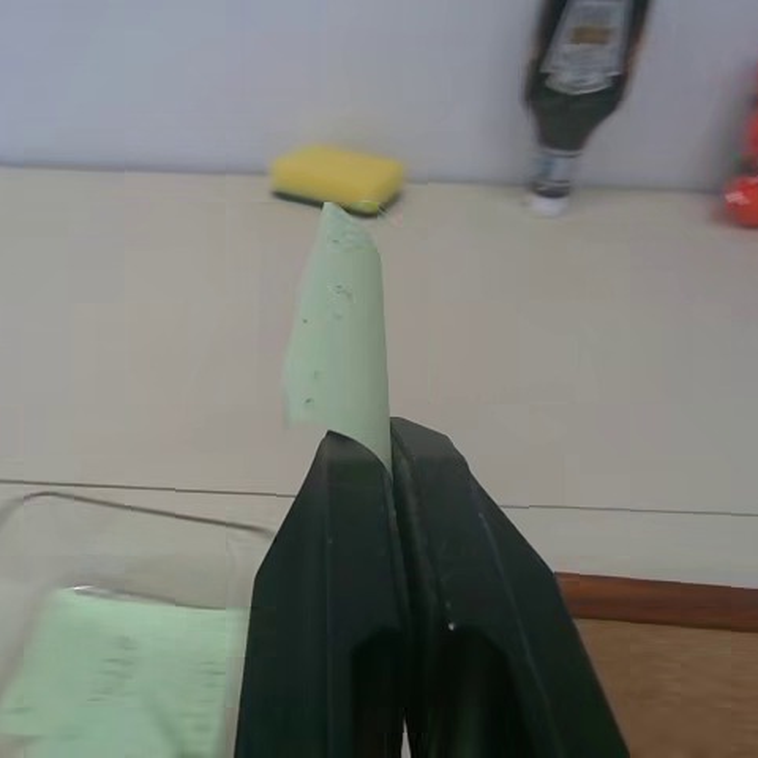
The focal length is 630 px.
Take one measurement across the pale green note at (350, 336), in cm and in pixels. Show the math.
Physical span ≈ 1.7 cm
Endpoints: (292, 340), (385, 335)
Span in pixels = √((385 - 292)² + (340 - 335)²) = 93 px
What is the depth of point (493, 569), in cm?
6.5
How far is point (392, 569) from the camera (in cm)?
6.5
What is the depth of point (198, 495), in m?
0.283
